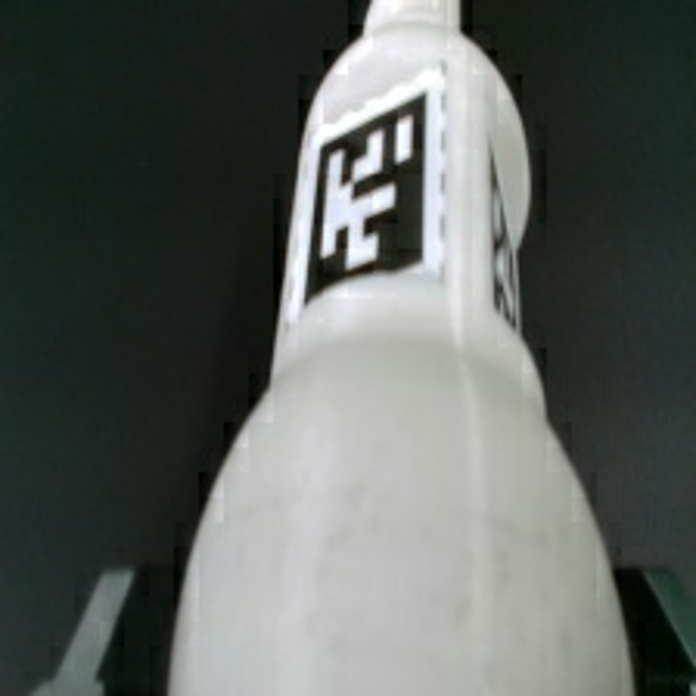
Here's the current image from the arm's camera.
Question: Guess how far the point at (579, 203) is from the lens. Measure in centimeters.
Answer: The depth is 12.7 centimeters.

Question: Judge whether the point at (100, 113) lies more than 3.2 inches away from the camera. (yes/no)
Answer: Yes.

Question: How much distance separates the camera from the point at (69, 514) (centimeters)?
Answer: Maybe 10.3 centimeters.

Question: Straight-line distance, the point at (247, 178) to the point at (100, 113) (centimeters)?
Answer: ~3.9 centimeters

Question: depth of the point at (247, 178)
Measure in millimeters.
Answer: Depth: 124 millimeters.

